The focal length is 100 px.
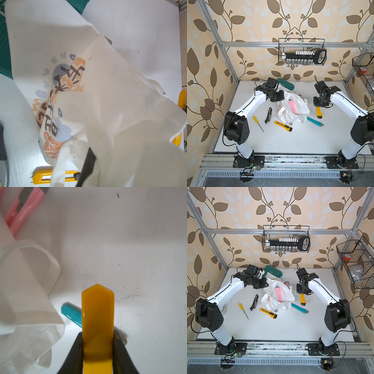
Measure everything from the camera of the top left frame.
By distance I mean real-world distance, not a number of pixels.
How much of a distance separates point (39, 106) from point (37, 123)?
2.06 inches

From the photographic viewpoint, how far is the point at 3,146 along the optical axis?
0.199 meters

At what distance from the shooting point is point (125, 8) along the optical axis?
0.337 metres

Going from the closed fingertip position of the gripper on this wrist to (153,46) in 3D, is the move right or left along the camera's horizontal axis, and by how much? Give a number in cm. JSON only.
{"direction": "right", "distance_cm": 23.7}

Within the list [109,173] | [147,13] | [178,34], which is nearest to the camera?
[109,173]

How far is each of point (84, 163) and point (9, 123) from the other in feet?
0.679

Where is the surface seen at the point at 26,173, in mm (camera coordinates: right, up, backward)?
(-140, -155, -223)

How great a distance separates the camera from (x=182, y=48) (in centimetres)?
56.7

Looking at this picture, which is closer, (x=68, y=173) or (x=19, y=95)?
(x=19, y=95)

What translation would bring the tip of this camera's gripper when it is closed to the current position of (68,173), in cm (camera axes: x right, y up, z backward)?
(-6.4, -13.0, -15.9)

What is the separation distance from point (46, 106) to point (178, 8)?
2.369 feet

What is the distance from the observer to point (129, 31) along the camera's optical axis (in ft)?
1.137

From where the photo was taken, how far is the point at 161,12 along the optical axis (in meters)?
0.431

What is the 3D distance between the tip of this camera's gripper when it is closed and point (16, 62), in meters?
0.174

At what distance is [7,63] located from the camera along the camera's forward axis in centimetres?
16.4

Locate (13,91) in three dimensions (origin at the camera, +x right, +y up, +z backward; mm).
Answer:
(-156, 3, -210)

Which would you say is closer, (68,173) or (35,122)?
(35,122)

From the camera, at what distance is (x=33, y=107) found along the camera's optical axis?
19.9 cm

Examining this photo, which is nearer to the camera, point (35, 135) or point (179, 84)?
point (35, 135)

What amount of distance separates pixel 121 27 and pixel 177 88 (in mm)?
411

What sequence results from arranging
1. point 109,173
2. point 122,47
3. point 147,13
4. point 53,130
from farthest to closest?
point 147,13 → point 122,47 → point 53,130 → point 109,173

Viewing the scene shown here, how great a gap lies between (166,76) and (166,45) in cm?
12.6

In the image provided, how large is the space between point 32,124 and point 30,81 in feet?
0.301

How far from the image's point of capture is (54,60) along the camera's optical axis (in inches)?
7.49

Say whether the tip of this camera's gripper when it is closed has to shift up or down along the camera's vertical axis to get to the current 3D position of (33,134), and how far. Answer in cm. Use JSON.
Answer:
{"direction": "down", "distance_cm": 3.1}

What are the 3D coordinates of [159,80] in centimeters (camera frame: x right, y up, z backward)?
(28.0, 5.1, -43.2)

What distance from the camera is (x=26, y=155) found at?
0.729 ft
